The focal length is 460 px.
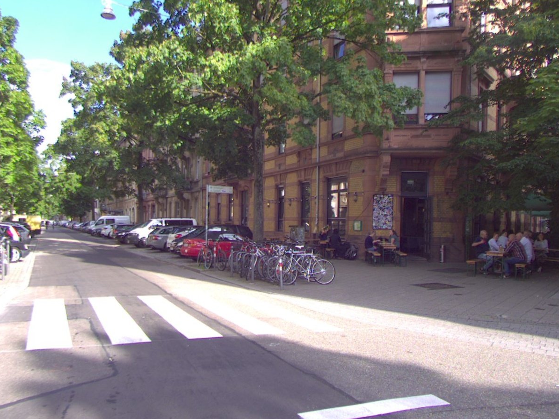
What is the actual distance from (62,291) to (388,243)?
11727 mm

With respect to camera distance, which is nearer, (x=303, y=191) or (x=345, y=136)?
(x=345, y=136)

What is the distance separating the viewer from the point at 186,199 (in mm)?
43427

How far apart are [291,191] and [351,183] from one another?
5.38m

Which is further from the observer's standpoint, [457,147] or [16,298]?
[457,147]

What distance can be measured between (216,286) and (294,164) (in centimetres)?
1478

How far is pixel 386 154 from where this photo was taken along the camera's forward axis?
742 inches

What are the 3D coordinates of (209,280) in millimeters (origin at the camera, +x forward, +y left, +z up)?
(12884, 1960, -1932)

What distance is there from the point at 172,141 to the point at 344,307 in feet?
42.4

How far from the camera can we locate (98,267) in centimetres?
1584

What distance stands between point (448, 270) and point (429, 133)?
5576mm

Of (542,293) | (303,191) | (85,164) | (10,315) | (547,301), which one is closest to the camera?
(10,315)

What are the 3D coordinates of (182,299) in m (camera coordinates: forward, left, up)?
(9.17, 1.95, -1.74)

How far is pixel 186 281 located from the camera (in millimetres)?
12213

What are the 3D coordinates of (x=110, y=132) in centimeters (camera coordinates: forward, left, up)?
(3554, 1321, 576)

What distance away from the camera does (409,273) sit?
14819mm

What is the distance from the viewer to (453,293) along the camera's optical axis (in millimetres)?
10981

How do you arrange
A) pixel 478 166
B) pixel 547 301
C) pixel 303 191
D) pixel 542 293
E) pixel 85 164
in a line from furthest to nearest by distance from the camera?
pixel 85 164 > pixel 303 191 > pixel 478 166 > pixel 542 293 > pixel 547 301

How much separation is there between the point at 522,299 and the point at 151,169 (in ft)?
99.5

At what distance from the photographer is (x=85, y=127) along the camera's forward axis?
3456 centimetres

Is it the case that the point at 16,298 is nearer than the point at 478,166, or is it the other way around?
the point at 16,298

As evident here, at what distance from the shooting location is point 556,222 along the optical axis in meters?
18.2

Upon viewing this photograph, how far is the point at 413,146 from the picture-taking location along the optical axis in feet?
61.2
